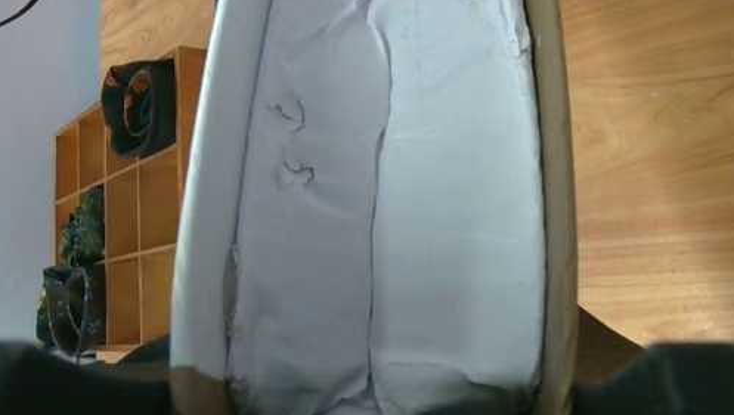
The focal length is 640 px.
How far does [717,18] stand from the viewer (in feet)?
0.856

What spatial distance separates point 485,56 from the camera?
0.070 meters

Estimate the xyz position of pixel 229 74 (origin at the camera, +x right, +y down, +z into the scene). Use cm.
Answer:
(-1.5, -1.5, 7.0)

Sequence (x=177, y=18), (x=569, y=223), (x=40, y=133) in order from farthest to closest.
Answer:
(x=40, y=133) → (x=177, y=18) → (x=569, y=223)

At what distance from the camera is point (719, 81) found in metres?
0.261

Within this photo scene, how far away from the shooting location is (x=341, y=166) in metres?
0.071

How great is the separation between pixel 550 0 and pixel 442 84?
0.016 meters

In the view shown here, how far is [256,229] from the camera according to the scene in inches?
2.73

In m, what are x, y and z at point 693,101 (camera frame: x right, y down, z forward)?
(0.149, -0.048, 0.271)

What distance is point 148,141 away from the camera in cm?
57.1

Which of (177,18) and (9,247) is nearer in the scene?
(177,18)

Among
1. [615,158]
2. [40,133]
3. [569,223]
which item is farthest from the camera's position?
[40,133]

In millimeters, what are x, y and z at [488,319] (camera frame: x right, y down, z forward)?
(13, 12, 67)

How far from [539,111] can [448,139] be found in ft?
0.035

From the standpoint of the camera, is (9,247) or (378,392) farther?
(9,247)

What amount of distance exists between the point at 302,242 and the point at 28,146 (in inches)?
34.08

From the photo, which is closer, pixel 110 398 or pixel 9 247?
pixel 110 398

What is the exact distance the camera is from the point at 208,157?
6.9cm

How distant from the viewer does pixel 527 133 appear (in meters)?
0.067

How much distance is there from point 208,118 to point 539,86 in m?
0.036

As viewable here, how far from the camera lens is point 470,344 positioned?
0.067 meters

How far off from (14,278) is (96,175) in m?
0.204

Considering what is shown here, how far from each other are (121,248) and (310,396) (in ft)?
2.048
